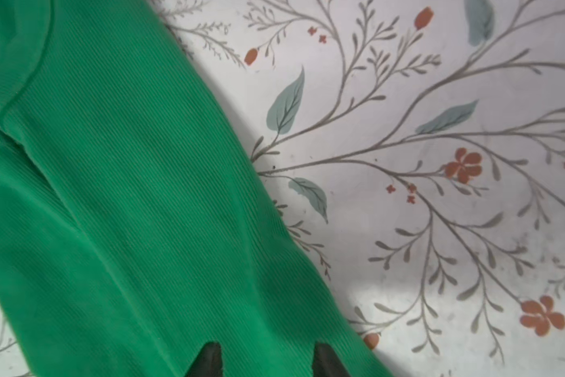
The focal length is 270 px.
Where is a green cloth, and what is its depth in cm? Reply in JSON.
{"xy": [56, 124], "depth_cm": 13.3}
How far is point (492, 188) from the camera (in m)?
0.13
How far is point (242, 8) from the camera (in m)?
0.14
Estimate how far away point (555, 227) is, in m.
0.13
